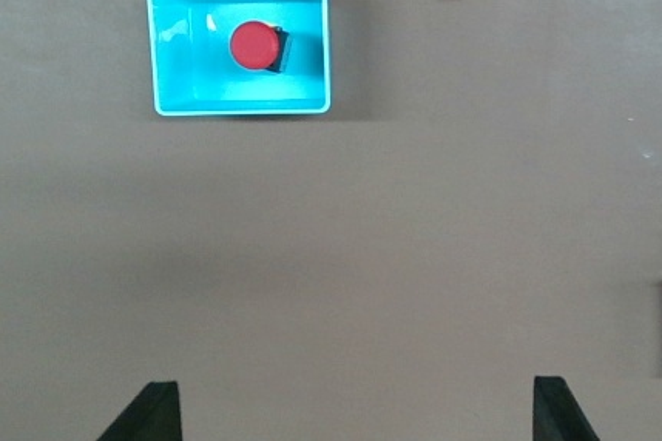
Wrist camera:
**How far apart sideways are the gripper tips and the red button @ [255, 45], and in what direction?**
left by 0.103 meters

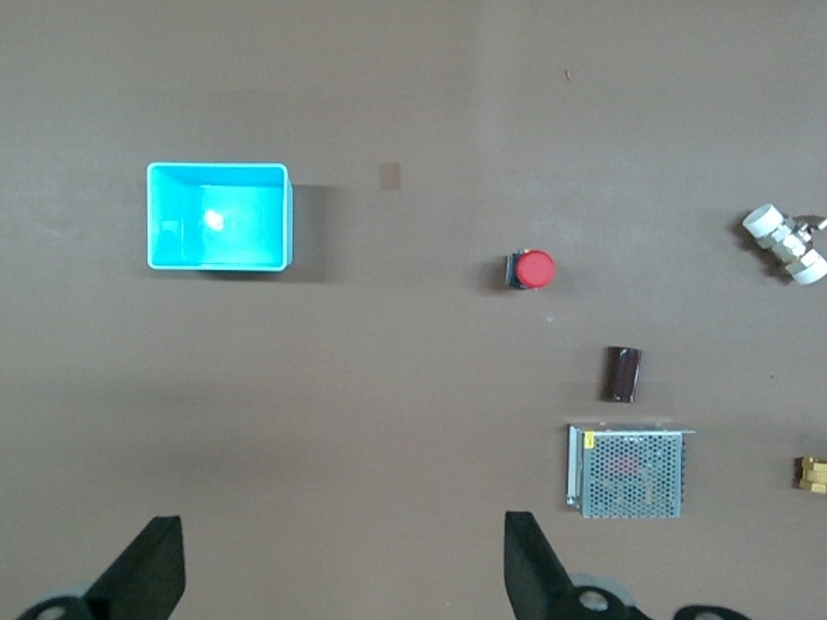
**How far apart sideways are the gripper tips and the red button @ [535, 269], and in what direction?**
right by 0.162 meters

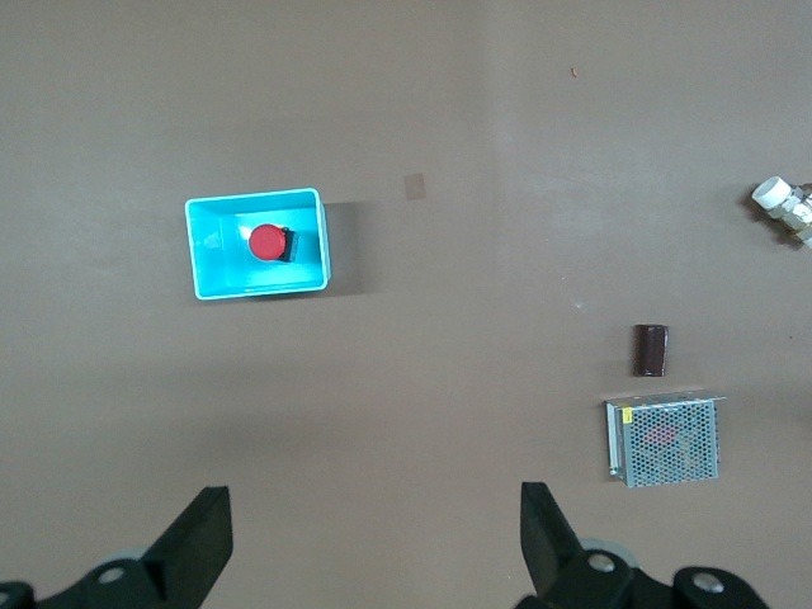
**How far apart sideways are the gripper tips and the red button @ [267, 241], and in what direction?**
left by 0.140 meters

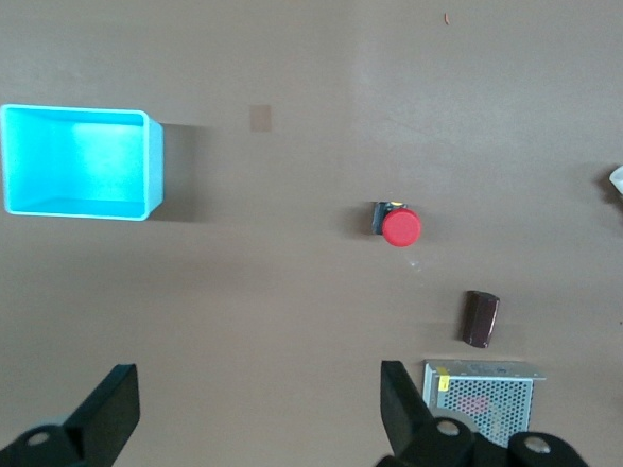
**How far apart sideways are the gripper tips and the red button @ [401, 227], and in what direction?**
right by 0.120 meters

